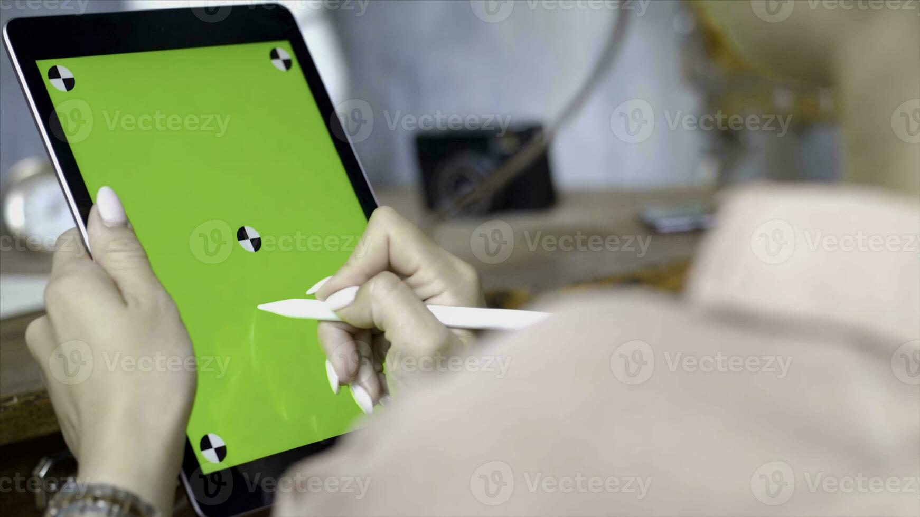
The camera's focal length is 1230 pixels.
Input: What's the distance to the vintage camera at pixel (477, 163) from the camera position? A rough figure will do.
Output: 1128 mm.
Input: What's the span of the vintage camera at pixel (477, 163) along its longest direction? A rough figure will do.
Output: 123 mm.
